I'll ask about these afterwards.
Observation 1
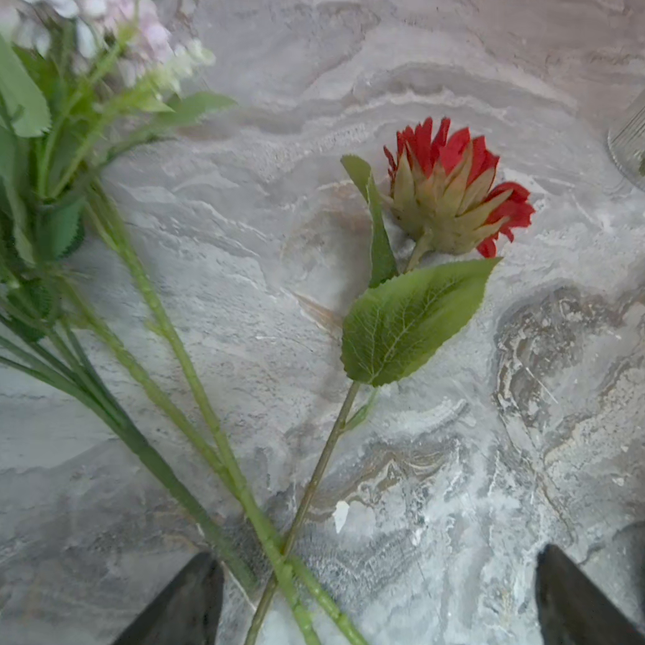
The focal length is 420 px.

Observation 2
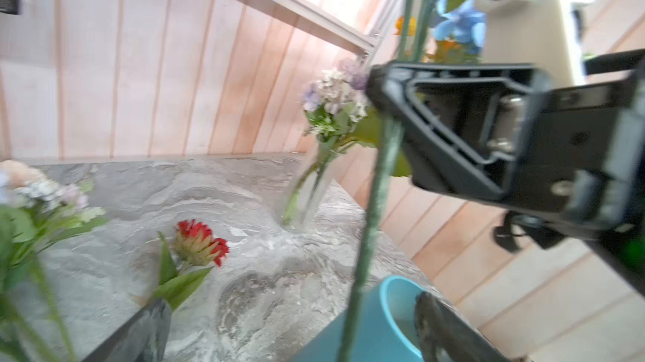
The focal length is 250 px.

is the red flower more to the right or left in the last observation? Left.
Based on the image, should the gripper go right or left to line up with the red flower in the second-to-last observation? Right.
